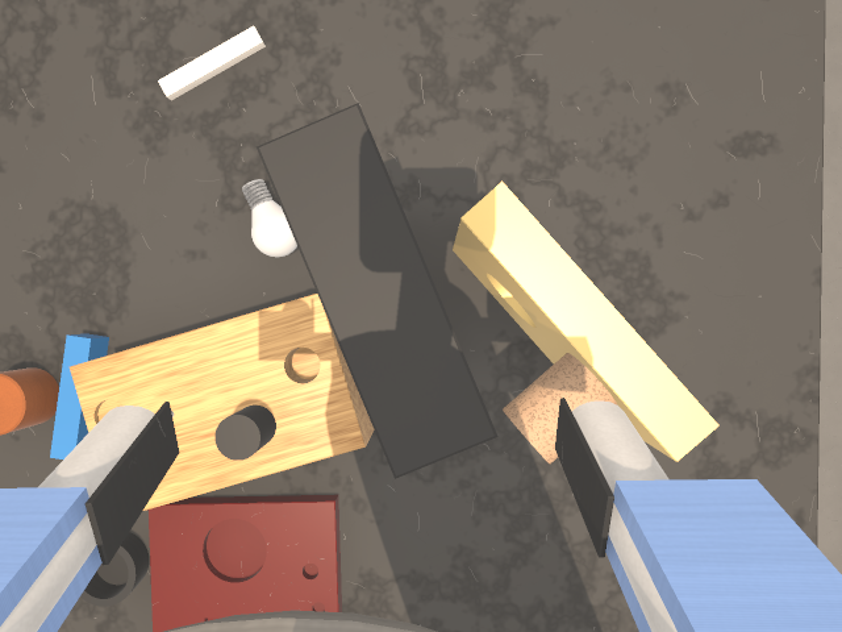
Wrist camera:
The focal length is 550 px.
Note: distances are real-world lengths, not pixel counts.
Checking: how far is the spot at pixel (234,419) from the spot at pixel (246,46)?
21.6 centimetres
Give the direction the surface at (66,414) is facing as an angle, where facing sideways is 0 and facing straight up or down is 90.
90°
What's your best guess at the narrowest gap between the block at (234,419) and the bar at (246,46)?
13.9 centimetres
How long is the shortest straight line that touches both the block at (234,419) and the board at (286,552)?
0.6 centimetres
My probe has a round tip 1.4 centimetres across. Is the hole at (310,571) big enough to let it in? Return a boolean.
false
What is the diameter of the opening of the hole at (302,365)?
1.9 centimetres
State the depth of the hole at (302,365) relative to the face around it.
1.5 centimetres
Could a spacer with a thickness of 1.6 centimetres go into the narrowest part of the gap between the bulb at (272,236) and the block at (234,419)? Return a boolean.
true
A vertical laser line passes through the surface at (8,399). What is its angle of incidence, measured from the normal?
0°
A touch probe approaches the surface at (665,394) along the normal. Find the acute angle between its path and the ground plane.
90°
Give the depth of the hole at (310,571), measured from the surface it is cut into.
0.5 centimetres
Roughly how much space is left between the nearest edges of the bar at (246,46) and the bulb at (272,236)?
7.2 centimetres
